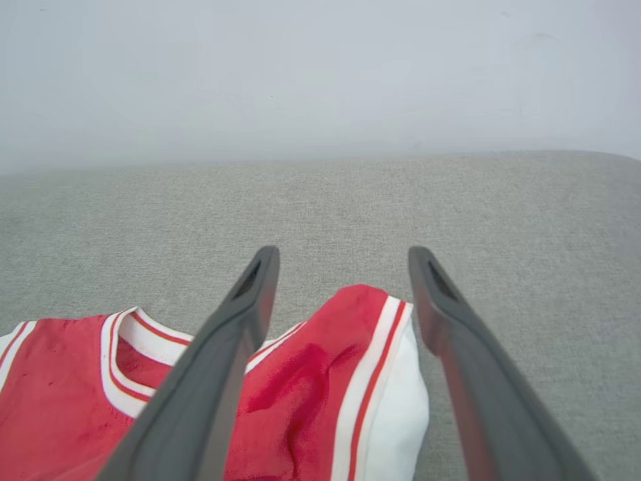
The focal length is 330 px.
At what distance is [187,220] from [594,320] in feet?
1.11

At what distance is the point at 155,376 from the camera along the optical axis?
20.6 cm

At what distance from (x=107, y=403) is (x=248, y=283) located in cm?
17.4

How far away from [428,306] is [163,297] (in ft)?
0.74

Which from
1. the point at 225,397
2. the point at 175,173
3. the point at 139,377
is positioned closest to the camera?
the point at 225,397

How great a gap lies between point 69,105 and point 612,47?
792mm

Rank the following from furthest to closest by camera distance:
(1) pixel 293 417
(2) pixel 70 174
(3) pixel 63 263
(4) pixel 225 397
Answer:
(2) pixel 70 174, (3) pixel 63 263, (1) pixel 293 417, (4) pixel 225 397

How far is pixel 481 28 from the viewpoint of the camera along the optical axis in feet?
1.25

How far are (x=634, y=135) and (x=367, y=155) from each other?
409 mm

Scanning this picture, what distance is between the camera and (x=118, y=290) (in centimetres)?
26.6

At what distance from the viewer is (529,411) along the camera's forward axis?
2.33 inches

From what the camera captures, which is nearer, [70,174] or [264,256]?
[264,256]

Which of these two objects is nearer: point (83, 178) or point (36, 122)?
point (83, 178)

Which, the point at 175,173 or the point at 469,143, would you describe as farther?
the point at 469,143

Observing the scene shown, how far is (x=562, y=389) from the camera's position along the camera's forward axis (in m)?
0.18

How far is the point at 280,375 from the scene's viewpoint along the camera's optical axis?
161 millimetres

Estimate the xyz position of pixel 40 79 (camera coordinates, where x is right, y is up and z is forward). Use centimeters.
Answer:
(-42.9, 24.7, 49.5)

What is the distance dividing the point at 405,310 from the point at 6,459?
0.25 metres

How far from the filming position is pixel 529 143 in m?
0.48

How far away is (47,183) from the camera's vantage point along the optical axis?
41.8cm

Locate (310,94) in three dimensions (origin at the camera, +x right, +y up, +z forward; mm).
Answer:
(-15, 212, 469)

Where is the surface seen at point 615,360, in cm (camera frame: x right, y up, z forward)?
(18.2, -7.4, 18.6)

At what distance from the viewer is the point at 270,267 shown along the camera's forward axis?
9.6cm
